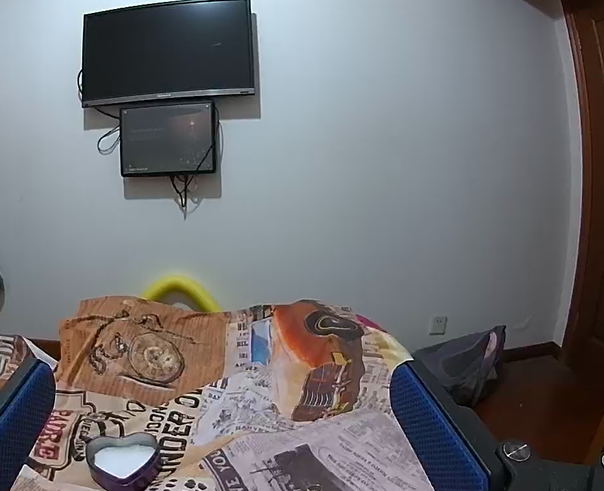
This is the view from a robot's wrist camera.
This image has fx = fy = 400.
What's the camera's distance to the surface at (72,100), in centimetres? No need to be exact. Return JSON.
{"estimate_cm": 147}
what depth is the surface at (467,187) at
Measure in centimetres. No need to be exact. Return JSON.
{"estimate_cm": 175}
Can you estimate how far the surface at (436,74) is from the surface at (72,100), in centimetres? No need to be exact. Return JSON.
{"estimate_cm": 164}
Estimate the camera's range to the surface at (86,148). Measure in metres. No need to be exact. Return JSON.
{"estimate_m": 1.51}
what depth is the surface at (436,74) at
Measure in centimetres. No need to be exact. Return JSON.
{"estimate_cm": 165}
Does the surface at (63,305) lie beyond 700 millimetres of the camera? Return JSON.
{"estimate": true}
